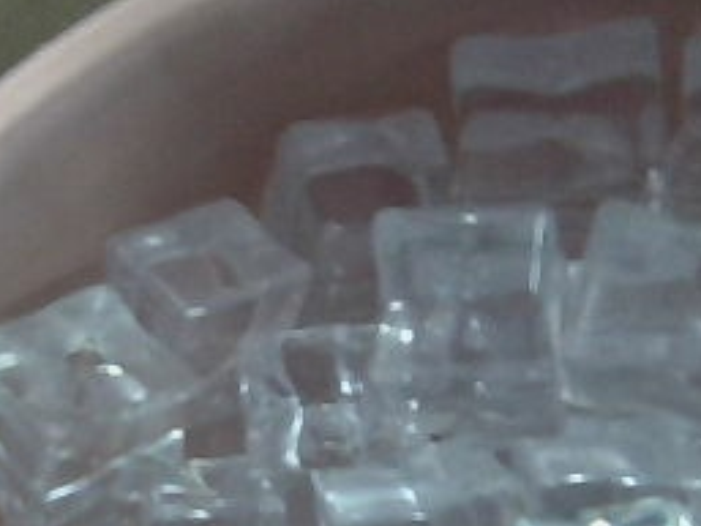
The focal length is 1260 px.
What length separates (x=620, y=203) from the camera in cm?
15.2

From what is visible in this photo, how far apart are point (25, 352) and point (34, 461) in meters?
0.015

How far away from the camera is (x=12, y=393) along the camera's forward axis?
158 millimetres

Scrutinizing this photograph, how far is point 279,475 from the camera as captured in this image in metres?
0.163

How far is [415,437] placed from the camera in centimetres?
15.5

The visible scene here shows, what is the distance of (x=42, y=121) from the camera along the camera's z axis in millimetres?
116

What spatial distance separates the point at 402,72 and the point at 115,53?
2.05 inches

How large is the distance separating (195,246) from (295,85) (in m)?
0.030

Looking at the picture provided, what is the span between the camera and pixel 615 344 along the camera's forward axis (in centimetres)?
15.2

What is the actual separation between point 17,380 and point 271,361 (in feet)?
0.108

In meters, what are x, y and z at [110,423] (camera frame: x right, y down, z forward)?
(-0.032, 0.021, 0.163)

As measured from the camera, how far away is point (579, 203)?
153mm

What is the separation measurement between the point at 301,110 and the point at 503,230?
30mm

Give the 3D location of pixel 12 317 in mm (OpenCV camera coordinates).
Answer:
(-43, 7, 156)

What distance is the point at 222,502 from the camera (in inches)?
6.55

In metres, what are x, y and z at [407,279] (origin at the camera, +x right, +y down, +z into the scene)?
(0.007, 0.002, 0.152)

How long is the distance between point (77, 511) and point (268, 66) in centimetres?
6.7

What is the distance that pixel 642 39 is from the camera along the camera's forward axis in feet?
0.496
